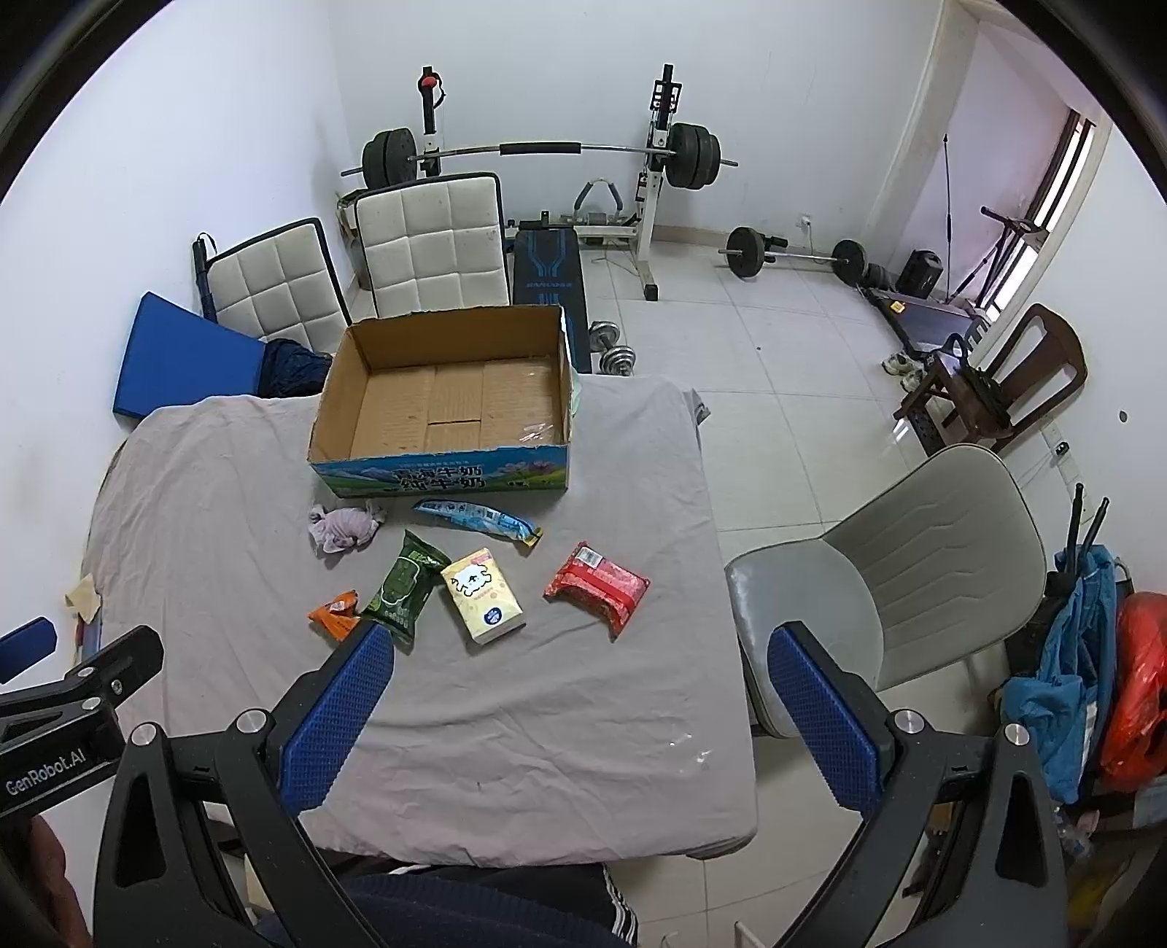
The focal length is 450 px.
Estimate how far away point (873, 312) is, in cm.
209.0
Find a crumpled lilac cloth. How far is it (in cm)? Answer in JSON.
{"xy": [344, 527], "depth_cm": 50.9}
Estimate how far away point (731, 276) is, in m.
2.071
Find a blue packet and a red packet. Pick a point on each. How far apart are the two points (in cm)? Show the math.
Blue packet: at (477, 519), depth ~ 55.1 cm
Red packet: at (596, 588), depth ~ 50.0 cm
Offset in the image plane ~ 16.4 cm
Depth offset = 55.1 - 50.0 = 5.1 cm
Straight-line distance = sqrt(offset in the image plane**2 + depth offset**2) = sqrt(16.4**2 + 5.1**2) = 17.2 cm
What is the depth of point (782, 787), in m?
0.963
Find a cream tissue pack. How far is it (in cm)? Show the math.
Position in the image: (483, 595)
Edges: (462, 557), (502, 635)
Apparent size = sqrt((502 - 462)**2 + (635 - 557)**2) = 88 px
True size ~ 9.8 cm
Distance from the camera = focal length * true size / apparent size = 450 * 9.8 / 88 = 50.1 cm
